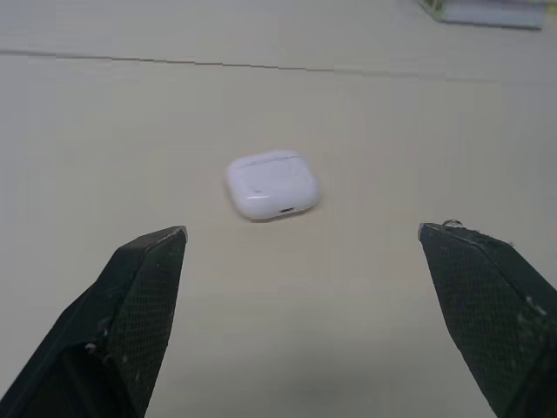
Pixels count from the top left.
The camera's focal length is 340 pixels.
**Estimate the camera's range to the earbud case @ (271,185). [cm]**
20.8

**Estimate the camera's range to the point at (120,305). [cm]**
6.1

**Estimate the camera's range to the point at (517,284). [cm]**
6.3

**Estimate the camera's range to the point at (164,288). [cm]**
8.2

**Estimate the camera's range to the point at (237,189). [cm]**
20.4

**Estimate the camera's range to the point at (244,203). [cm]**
19.9

